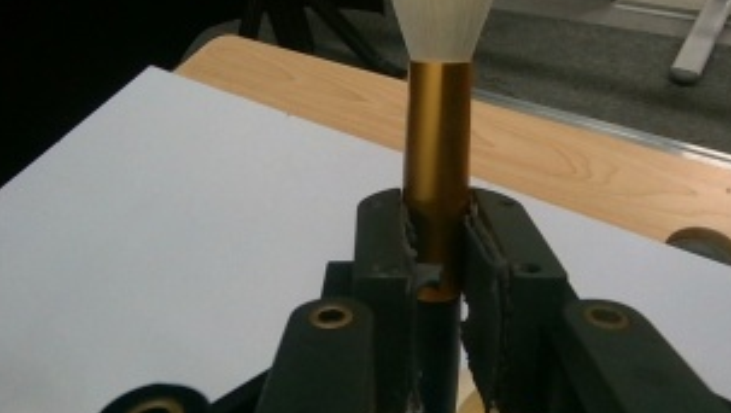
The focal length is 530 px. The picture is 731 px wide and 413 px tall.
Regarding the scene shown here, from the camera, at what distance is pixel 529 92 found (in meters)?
1.341

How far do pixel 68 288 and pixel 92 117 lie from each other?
0.684 feet

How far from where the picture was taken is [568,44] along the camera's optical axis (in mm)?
1426

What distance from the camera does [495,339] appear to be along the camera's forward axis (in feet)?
0.252

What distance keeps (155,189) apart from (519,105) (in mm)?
1069

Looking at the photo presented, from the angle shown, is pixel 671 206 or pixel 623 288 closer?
pixel 623 288

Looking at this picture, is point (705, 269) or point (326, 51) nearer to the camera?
point (705, 269)

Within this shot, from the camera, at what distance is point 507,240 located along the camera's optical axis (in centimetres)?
8.3

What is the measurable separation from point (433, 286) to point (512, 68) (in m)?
1.424

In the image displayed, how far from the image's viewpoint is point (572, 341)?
0.066 metres

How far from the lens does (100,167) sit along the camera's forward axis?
1.594 feet

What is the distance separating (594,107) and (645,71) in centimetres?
18.3

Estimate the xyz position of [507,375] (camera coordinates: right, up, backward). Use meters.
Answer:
(0.021, -0.025, -0.076)

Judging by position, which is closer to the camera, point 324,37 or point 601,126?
point 601,126

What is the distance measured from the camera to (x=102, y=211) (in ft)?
1.472

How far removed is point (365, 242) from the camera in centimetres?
8.4

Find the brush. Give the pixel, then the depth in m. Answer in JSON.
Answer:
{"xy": [437, 150], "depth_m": 0.089}

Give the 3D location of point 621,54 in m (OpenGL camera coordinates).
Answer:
(0.679, 0.404, -1.362)
